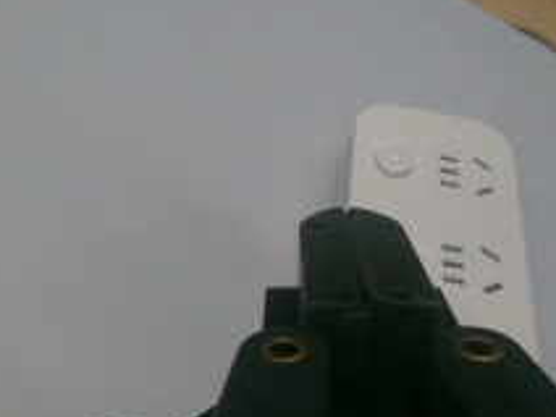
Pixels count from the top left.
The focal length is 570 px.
(1) Find a power strip and give the pixel.
Solution: (441,187)
(2) If I'm looking through this camera, how far away is the spot at (287,114)?
Solution: 27.4 cm from the camera.
(3) Can you tell how far the spot at (546,213) is from the camera?
Solution: 25.9 cm from the camera.
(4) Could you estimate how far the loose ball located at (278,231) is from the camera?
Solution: I don't see a loose ball.
